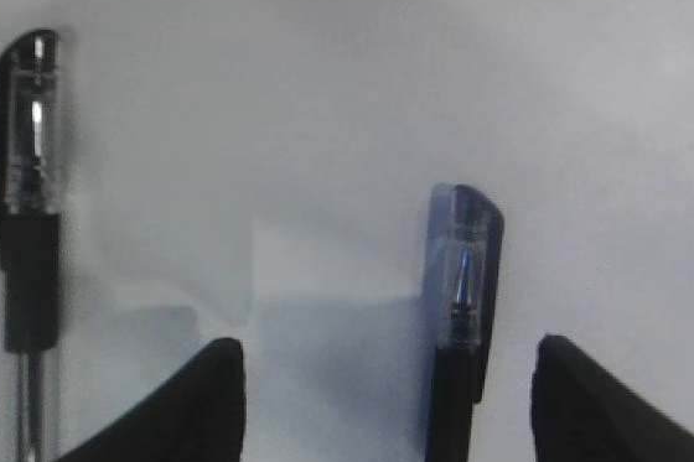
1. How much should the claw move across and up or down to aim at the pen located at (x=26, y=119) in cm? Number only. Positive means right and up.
-7.5, 4.7
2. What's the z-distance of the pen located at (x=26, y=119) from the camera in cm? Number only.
12.6
